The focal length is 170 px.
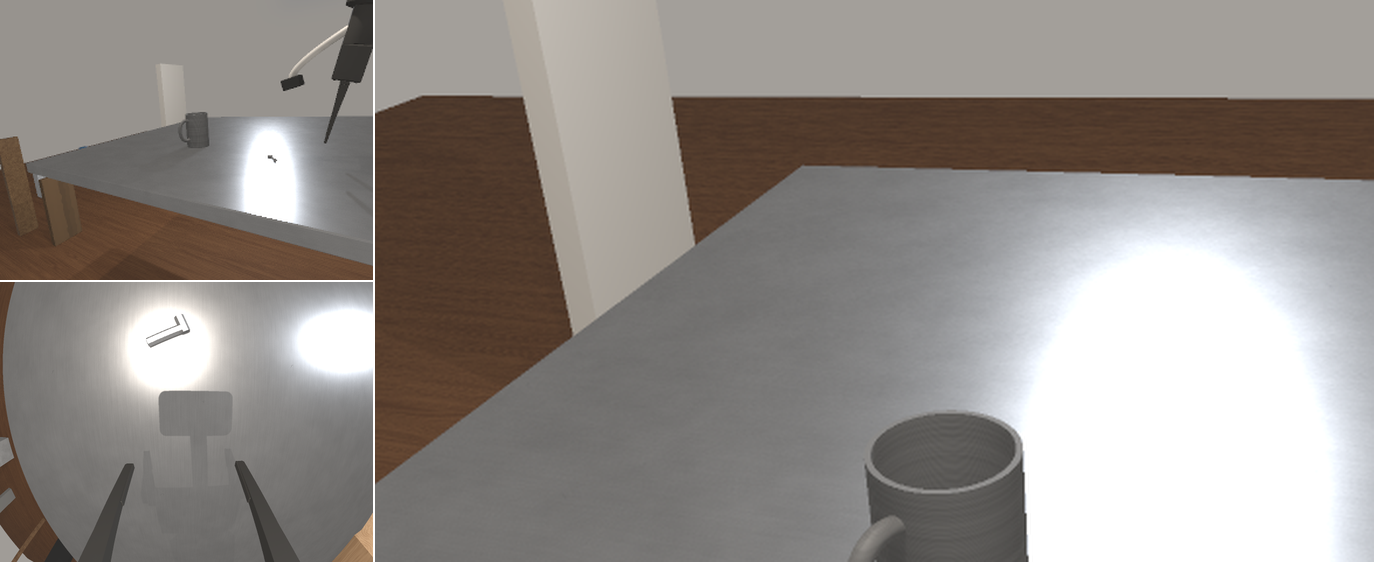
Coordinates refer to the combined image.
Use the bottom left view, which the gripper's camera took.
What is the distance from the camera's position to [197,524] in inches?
8.09

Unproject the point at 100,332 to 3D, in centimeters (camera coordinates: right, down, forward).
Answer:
(-8.6, -9.0, 13.7)

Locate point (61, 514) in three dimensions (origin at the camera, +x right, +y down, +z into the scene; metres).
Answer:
(-0.215, 0.159, 0.201)

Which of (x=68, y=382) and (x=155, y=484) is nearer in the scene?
(x=68, y=382)

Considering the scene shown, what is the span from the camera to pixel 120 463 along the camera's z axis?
0.175 meters

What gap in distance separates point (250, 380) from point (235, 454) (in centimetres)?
8.0

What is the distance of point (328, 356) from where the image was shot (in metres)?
0.149

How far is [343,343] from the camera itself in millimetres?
144

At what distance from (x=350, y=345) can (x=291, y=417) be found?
0.529 feet

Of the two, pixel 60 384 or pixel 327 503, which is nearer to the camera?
pixel 60 384

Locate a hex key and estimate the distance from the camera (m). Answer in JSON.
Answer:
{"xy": [169, 332], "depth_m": 0.134}

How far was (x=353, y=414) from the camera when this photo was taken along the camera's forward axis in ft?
0.567

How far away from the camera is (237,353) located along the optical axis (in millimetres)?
149

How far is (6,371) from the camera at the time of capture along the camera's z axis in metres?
0.135

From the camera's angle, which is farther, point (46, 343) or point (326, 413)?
point (326, 413)

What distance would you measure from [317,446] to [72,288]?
373 millimetres

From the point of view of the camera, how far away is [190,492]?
189mm

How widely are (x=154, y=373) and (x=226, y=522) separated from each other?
8.59 inches
